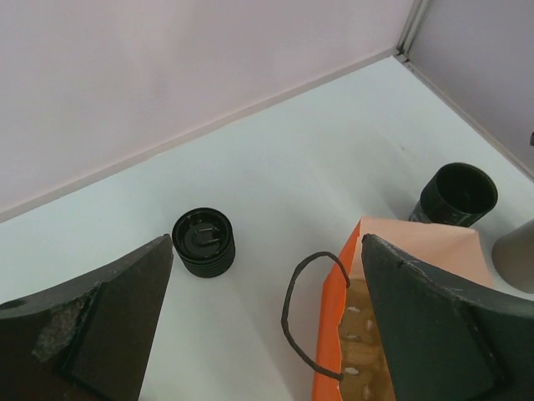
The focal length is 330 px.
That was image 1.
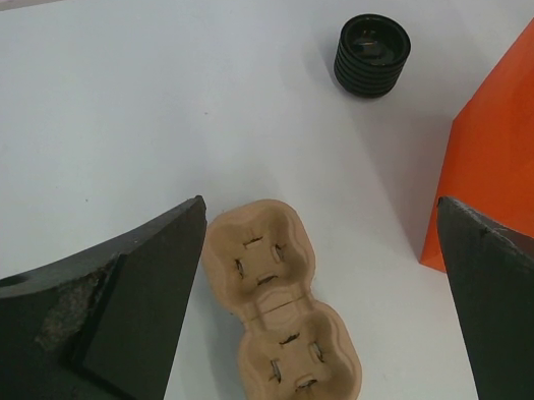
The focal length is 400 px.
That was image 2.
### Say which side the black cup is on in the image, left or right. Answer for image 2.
Right

